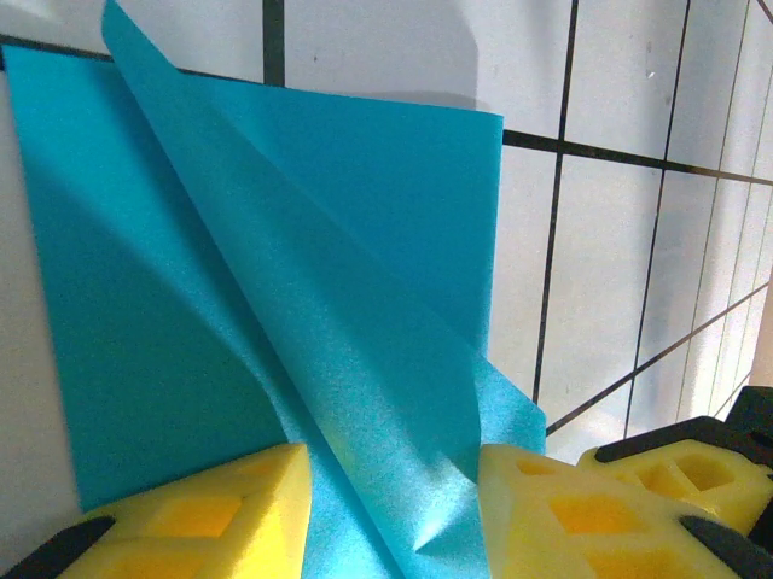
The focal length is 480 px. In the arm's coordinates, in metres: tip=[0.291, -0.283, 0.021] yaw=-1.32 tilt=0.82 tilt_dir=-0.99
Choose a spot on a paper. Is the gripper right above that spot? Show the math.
Paper: at (362, 362)
Going straight down, the gripper lands at: (388, 464)
Offset right in the image ~ -0.005 m
Offset up in the image ~ 0.023 m
Image right, in the arm's axes = (cos(yaw), sin(yaw)) = (cos(-1.32), sin(-1.32)) = (0.248, -0.969)
Image up, in the arm's axes = (-sin(yaw), cos(yaw)) = (0.969, 0.248)
Move = offset right * image right + offset up * image up = -0.005 * (0.248, -0.969) + 0.023 * (0.969, 0.248) = (0.021, 0.011) m
New position = tip + move = (0.291, -0.283) + (0.021, 0.011) = (0.312, -0.272) m
Length of the move = sqrt(0.021**2 + 0.011**2) = 0.024 m
Lined up (within 0.02 m)? 0.024 >= 0.02, so no
